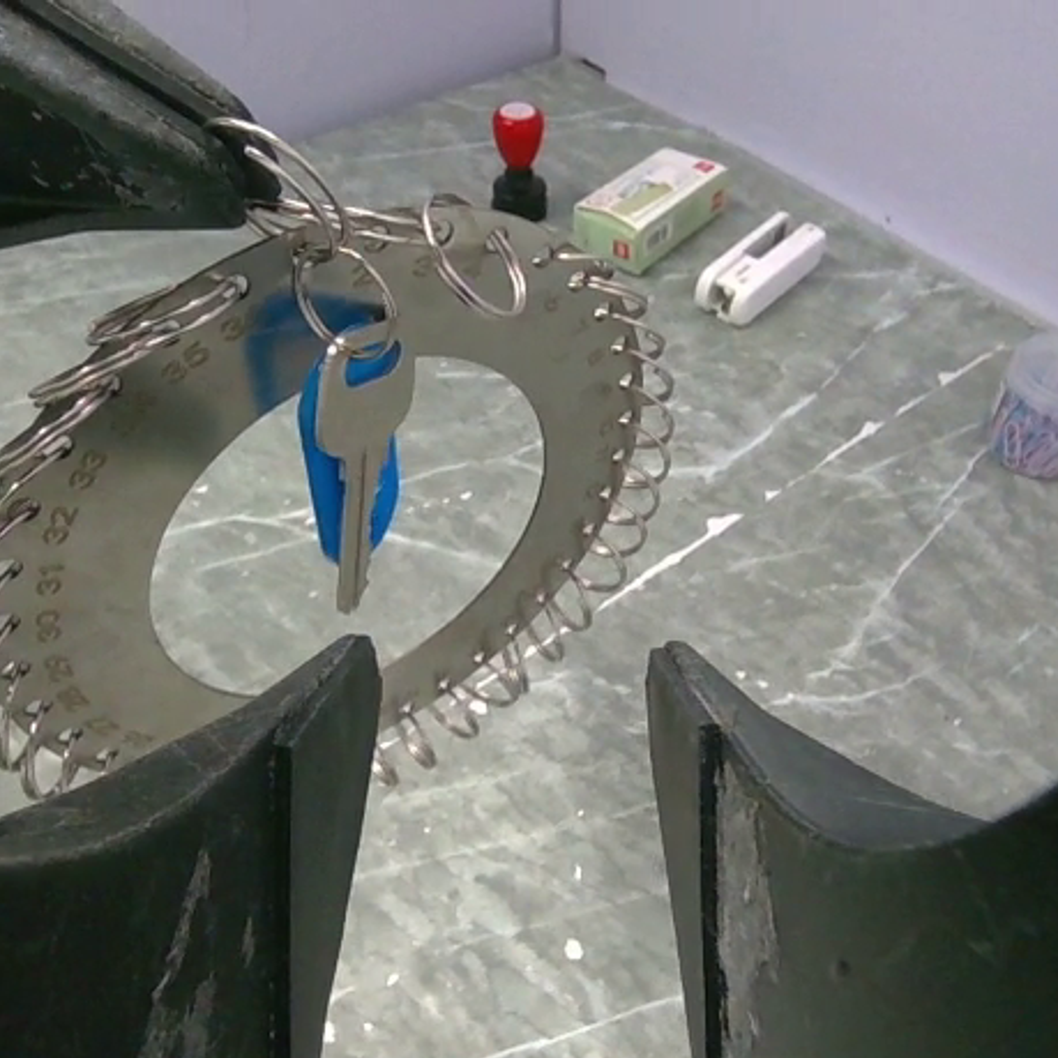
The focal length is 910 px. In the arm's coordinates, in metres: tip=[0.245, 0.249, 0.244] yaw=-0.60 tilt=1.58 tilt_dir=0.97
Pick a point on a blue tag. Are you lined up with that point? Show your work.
Blue tag: at (323, 471)
Going straight down, the gripper lands at: (540, 1007)
Gap right in the image ≈ -0.036 m
Gap up in the image ≈ 0.028 m
Image right, in the arm's axes = (cos(yaw), sin(yaw)) = (cos(-0.60), sin(-0.60)) = (0.825, -0.565)
Image up, in the arm's axes = (-sin(yaw), cos(yaw)) = (0.565, 0.825)
Move = gap right × image right + gap up × image up = -0.036 × (0.825, -0.565) + 0.028 × (0.565, 0.825) = (-0.014, 0.043) m
New position = tip + move = (0.245, 0.249) + (-0.014, 0.043) = (0.231, 0.292) m
Distance to move = √((-0.014)² + 0.043²) = 0.045 m
Lined up (within 0.02 m)? 0.045 ≥ 0.02, so no
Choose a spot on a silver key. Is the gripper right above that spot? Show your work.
Silver key: at (358, 416)
Going straight down, the gripper lands at: (540, 1007)
Gap right in the image ≈ -0.028 m
Gap up in the image ≈ 0.033 m
Image right, in the arm's axes = (cos(yaw), sin(yaw)) = (cos(-0.60), sin(-0.60)) = (0.825, -0.565)
Image up, in the arm's axes = (-sin(yaw), cos(yaw)) = (0.565, 0.825)
Move = gap right × image right + gap up × image up = -0.028 × (0.825, -0.565) + 0.033 × (0.565, 0.825) = (-0.004, 0.043) m
New position = tip + move = (0.245, 0.249) + (-0.004, 0.043) = (0.241, 0.292) m
Distance to move = √((-0.004)² + 0.043²) = 0.043 m
Lined up (within 0.02 m)? 0.043 ≥ 0.02, so no
